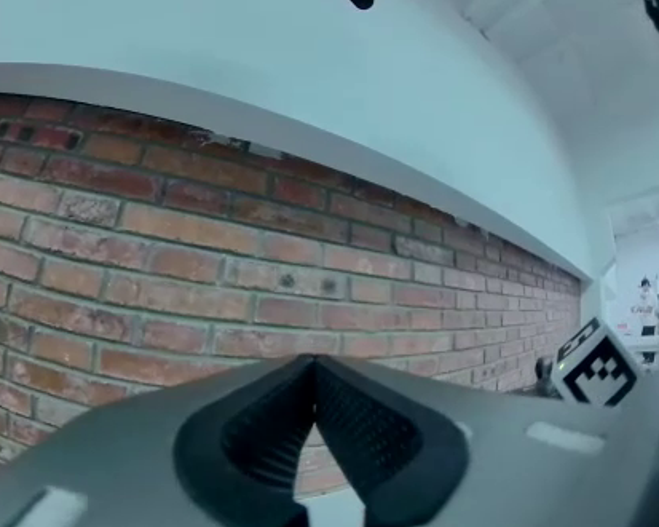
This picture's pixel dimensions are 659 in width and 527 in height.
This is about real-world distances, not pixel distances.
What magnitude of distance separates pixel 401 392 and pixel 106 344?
0.34m

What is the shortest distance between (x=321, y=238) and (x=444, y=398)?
0.33m

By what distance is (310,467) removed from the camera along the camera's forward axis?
34.4cm

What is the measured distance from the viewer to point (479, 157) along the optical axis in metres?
0.45

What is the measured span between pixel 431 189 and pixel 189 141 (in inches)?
15.88

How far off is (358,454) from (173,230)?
1.019 ft

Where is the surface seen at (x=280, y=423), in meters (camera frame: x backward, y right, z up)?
(-0.082, -0.018, -0.061)

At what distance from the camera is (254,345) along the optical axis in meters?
0.32

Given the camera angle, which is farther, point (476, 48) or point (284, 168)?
point (476, 48)

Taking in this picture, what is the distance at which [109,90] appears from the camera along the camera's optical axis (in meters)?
0.19

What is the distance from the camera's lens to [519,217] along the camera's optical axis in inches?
20.48

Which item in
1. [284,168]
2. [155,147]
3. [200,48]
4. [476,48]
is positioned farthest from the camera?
[476,48]

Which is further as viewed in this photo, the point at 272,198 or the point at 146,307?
the point at 272,198

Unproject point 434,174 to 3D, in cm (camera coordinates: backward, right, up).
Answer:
(-36.1, 17.3, 14.2)

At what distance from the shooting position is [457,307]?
0.54m

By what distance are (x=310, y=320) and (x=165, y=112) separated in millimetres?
360

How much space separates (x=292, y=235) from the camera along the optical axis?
355 millimetres

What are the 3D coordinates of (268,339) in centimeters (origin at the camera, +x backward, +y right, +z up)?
(-32.7, -8.4, -10.8)

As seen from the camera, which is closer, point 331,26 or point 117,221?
point 117,221

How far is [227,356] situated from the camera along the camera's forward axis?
0.30 m

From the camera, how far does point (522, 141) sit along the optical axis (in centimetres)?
64.4

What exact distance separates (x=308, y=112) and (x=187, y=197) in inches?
7.68

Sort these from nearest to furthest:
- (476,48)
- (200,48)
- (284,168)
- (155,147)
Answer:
(200,48), (155,147), (284,168), (476,48)
